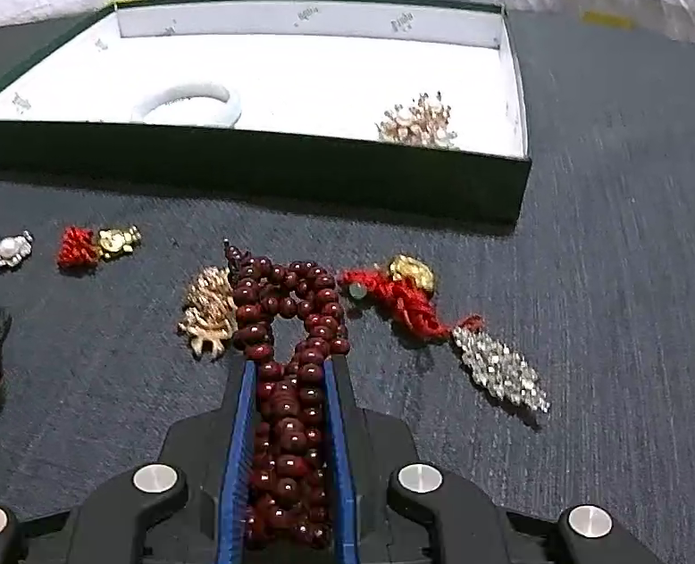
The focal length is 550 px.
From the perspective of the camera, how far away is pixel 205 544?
69 millimetres

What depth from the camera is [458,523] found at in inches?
2.86

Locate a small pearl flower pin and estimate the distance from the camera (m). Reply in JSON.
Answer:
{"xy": [11, 249], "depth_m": 0.221}

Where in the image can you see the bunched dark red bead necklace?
(290, 377)

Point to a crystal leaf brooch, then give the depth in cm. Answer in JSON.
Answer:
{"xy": [500, 368], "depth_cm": 17.7}

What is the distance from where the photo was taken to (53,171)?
27.2cm

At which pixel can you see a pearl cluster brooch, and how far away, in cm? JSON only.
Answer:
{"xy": [417, 124], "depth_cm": 27.0}

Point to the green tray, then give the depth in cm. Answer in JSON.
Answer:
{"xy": [255, 176], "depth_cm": 24.6}

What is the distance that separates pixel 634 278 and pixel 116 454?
21.1 cm

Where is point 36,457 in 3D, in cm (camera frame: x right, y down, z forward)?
(-10.2, 6.1, 15.7)

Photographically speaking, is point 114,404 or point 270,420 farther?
point 114,404

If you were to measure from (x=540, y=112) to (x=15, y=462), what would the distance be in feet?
1.07

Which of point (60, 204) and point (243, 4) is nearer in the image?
point (60, 204)

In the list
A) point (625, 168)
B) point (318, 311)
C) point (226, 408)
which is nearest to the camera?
point (226, 408)

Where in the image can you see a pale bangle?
(189, 102)

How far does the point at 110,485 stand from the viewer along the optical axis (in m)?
0.07

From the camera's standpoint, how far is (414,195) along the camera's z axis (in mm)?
235

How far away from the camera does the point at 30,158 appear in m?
0.27

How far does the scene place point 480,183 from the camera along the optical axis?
0.732ft

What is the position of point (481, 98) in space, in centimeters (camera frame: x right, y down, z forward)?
(8.4, -11.0, 31.7)

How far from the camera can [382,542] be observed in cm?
7.3

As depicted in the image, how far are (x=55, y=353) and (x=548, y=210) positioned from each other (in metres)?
0.22

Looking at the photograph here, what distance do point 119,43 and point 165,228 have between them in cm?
27.3
